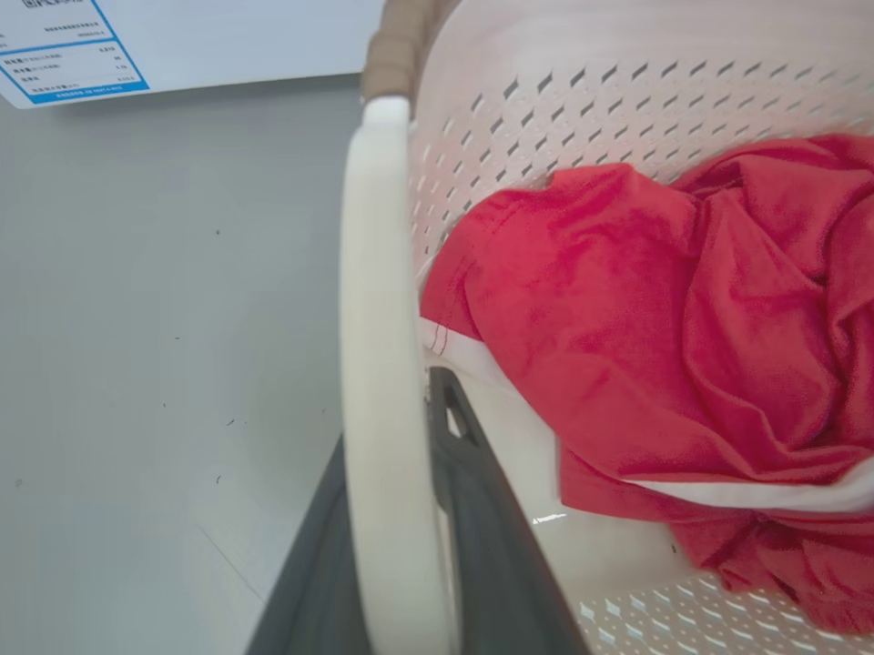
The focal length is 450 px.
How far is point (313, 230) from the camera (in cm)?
24.8
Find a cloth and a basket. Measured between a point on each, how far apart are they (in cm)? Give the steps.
Cloth: pixel (736, 321), depth ≈ 17.7 cm
Basket: pixel (562, 83), depth ≈ 16.6 cm
Offset across the image ≈ 11.5 cm
Depth offset = 17.7 − 16.6 = 1.1 cm
Distance = √(offset across the image² + depth offset²) = √(11.5² + 1.1²) = 11.6 cm
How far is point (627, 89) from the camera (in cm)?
17.4
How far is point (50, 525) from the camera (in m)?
0.22
